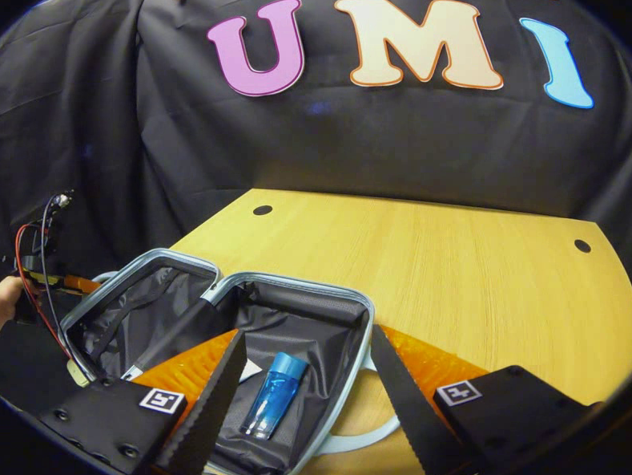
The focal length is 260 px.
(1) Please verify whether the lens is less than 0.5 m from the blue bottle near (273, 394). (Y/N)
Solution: Y
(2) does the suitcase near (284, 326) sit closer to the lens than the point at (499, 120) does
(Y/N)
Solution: Y
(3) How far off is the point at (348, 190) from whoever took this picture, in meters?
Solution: 0.702 m
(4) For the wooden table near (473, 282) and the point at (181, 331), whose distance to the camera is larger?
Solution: the wooden table near (473, 282)
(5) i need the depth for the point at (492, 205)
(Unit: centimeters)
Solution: 59.9 cm
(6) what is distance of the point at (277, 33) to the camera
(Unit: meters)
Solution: 0.446 m
